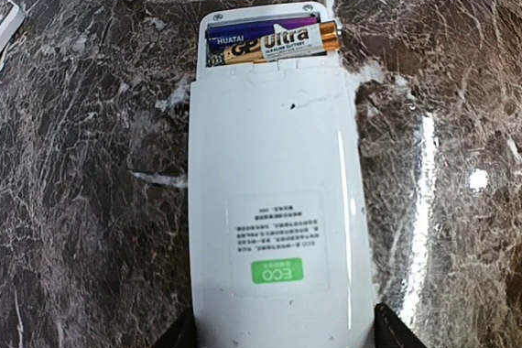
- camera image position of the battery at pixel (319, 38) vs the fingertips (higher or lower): higher
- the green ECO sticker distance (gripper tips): 0.9 inches
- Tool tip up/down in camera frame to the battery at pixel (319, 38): up
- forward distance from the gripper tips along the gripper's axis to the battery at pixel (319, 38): 2.0 inches
